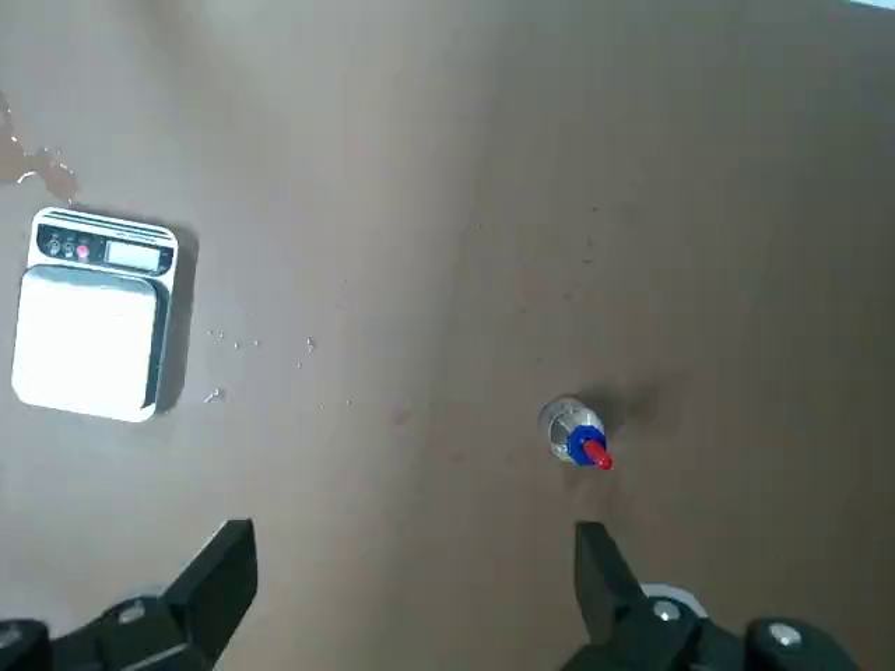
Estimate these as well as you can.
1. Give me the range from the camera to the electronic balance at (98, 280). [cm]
about 54.4 cm
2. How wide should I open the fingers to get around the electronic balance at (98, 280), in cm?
about 14.2 cm
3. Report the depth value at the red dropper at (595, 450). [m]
about 0.480 m
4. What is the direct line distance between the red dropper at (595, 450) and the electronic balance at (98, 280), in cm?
about 51.4 cm
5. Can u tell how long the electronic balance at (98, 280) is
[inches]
about 8.0 in
